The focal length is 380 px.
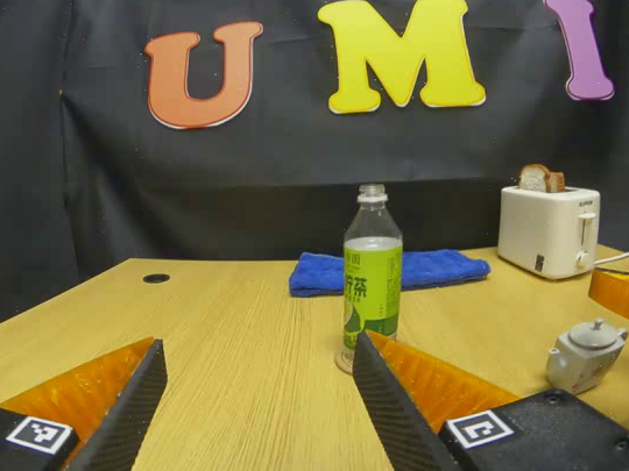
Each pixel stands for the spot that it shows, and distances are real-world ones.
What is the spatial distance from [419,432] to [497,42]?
0.811 meters

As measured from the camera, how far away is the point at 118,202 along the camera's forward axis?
766 millimetres

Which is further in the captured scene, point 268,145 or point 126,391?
point 268,145

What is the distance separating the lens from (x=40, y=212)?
675 millimetres

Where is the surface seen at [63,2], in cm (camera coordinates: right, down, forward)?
(-66.4, -70.7, 62.9)

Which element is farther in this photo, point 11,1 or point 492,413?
point 11,1

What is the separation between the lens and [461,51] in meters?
0.617

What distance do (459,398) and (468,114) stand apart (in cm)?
67.9

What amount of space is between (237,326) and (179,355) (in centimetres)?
9.7

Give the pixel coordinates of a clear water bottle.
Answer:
(373,275)

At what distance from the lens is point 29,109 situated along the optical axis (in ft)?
2.033

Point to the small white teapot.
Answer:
(586,354)

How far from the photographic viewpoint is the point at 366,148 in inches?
26.51

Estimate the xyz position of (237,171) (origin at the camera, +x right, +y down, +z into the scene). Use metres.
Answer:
(-0.152, -0.143, 0.704)

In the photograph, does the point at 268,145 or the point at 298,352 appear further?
the point at 268,145

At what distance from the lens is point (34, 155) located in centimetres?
64.8

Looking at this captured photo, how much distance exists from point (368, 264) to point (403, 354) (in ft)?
0.633

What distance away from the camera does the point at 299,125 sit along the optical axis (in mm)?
680

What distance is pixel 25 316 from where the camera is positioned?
1.301 feet
